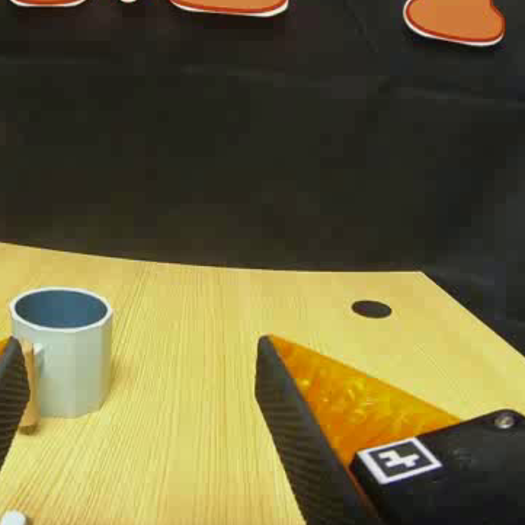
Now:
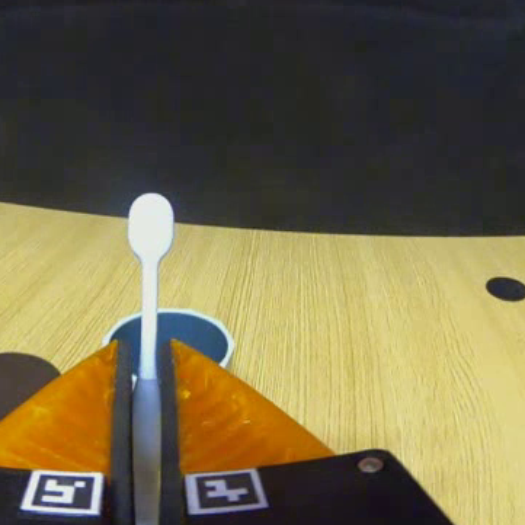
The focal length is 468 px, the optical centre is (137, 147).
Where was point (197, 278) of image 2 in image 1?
[92, 292]
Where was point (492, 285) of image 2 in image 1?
[357, 306]
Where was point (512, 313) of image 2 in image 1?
[374, 326]
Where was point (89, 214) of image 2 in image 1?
[4, 243]
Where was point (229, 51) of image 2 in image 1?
[128, 102]
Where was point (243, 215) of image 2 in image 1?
[139, 248]
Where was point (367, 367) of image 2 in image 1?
[236, 361]
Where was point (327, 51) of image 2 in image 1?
[210, 105]
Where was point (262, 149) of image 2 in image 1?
[152, 186]
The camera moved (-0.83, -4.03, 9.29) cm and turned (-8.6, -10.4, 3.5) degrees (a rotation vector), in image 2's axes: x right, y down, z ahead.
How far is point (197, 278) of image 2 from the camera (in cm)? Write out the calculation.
In image 1: (92, 292)
Lens distortion: too large to triangulate
Depth ≈ 48.1 cm
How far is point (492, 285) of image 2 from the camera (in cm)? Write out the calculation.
In image 1: (357, 306)
Lens distortion: too large to triangulate
Depth ≈ 37.9 cm
